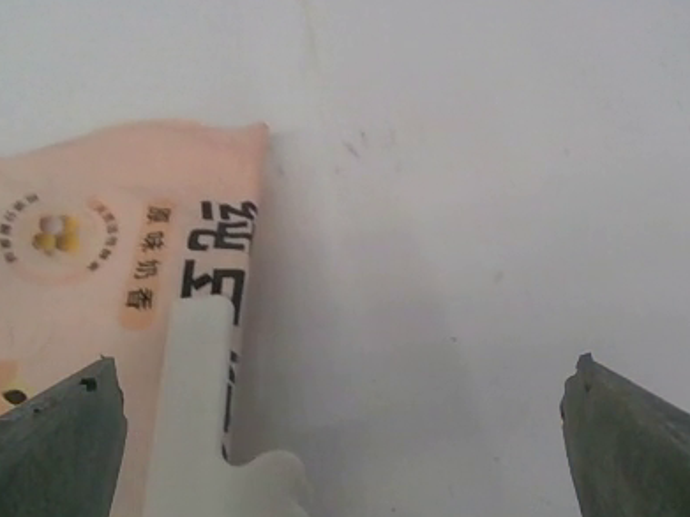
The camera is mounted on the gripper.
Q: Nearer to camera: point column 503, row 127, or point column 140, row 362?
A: Point column 140, row 362
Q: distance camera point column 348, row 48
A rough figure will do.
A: Approx. 37 centimeters
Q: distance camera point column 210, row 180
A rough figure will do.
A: Approx. 27 centimeters
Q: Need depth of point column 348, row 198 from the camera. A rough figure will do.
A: Approx. 31 centimeters
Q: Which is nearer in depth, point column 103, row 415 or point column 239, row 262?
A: Point column 103, row 415
